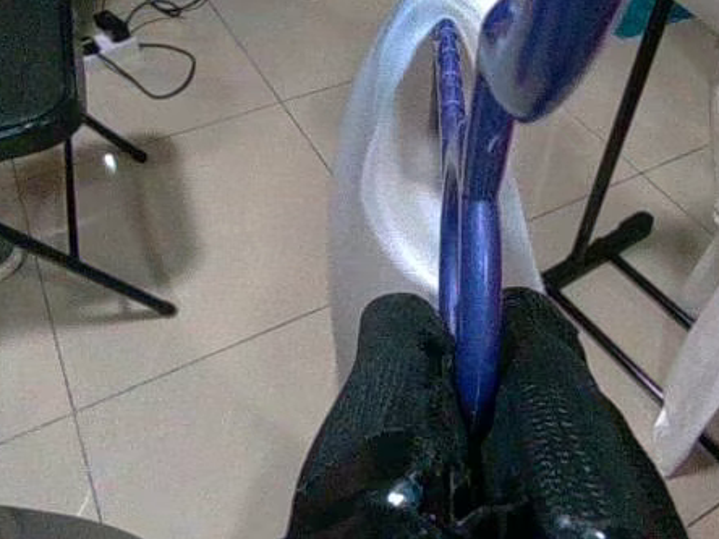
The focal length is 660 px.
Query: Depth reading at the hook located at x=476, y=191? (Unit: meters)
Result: 0.077m
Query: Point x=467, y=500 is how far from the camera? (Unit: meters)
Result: 0.063m
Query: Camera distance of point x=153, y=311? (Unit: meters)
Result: 1.113m
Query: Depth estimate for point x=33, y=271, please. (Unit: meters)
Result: 1.194m
